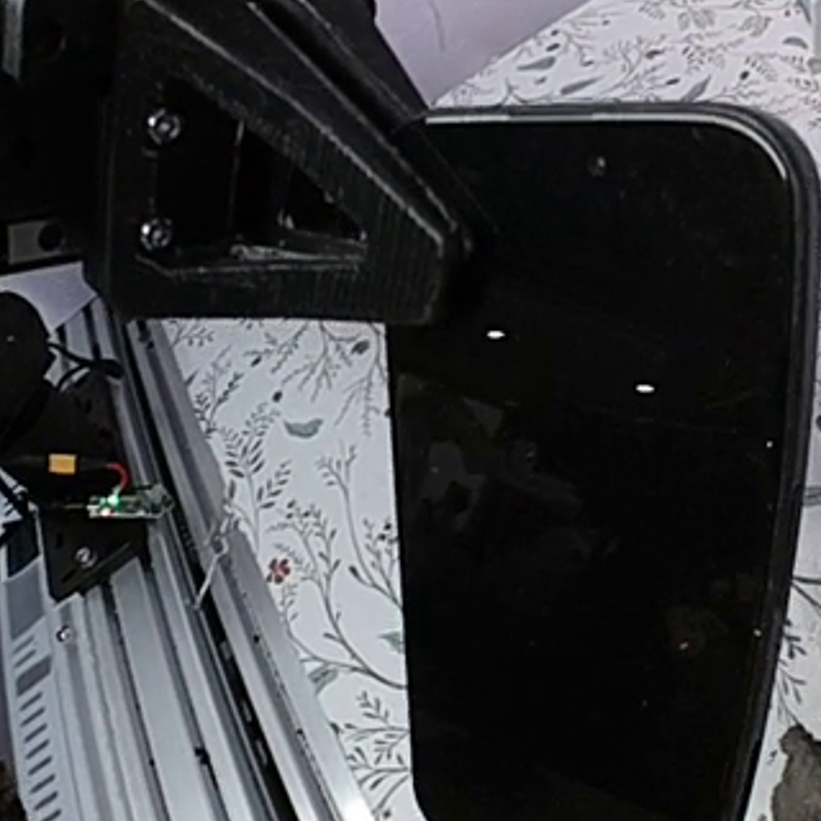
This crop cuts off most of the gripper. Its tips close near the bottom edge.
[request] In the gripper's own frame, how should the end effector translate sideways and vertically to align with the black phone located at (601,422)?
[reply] 2.7 cm right, 3.1 cm up
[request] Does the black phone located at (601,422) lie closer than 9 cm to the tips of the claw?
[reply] Yes
